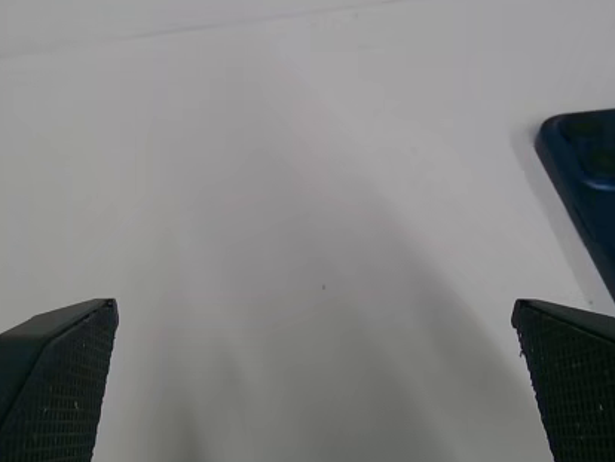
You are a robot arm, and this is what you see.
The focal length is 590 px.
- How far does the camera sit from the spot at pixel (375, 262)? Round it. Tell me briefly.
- 19 cm.
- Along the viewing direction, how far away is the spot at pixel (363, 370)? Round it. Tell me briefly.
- Roughly 16 cm from the viewpoint.
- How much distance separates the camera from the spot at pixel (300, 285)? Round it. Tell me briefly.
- It's roughly 18 cm from the lens.
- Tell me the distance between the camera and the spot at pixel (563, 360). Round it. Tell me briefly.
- I'd say 9 cm.
